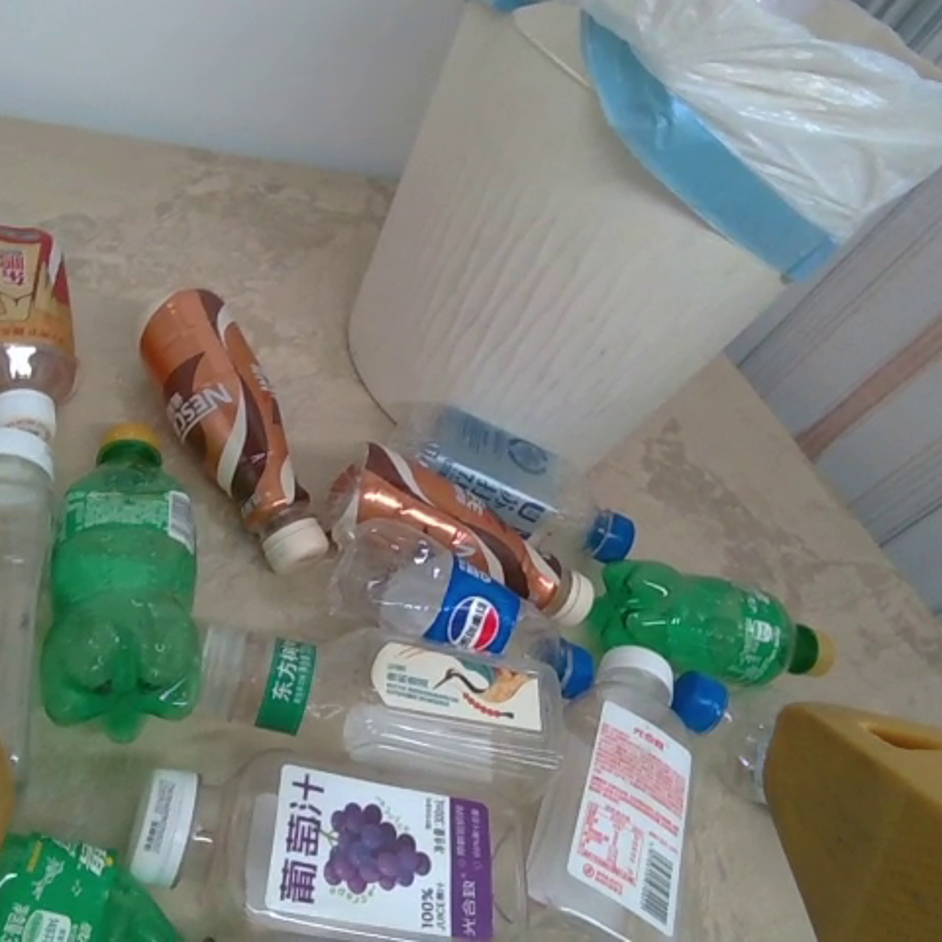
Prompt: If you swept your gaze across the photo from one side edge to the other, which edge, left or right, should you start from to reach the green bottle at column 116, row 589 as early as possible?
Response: Left

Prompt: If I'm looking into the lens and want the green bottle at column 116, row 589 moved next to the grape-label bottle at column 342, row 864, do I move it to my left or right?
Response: Left

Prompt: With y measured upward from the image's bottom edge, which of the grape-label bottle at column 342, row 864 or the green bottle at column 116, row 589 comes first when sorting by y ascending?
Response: The grape-label bottle

